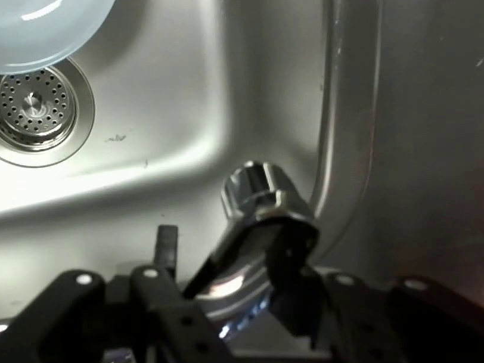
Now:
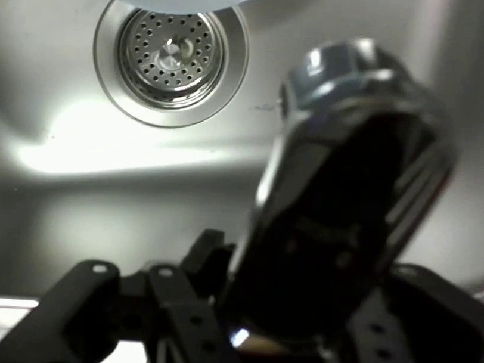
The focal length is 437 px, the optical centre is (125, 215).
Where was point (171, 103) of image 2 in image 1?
[42, 145]
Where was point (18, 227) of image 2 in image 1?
out of view
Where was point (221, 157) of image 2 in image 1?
[95, 185]
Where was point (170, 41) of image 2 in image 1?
[31, 94]
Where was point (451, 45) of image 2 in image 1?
[243, 70]
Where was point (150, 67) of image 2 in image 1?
[19, 118]
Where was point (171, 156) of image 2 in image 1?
[53, 190]
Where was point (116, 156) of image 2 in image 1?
[4, 198]
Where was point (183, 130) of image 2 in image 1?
[56, 167]
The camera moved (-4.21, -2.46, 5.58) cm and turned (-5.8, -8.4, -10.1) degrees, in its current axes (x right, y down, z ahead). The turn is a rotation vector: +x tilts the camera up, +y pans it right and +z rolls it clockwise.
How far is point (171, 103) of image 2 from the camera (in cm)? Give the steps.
In image 1: (42, 145)
Lens distortion: small
Corrected for the turn = (42, 145) rotated by (5.8, 8.4, 10.1) degrees = (123, 92)
Parallax in x = 123 - 171 = -48 px
Pixels from centre = 123 - 125 = -2 px
Depth = (focal length * move right - pixels from centre * move ahead) / parallax = (437 * (-4.21) - (-2) * 5.58) / (-48) = (-1839.77 - (-11.16)) / (-48) = -1828.61 / (-48) = 38.1 cm
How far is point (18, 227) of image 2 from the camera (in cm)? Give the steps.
In image 1: out of view, so can't triangulate
Depth: about 36.8 cm
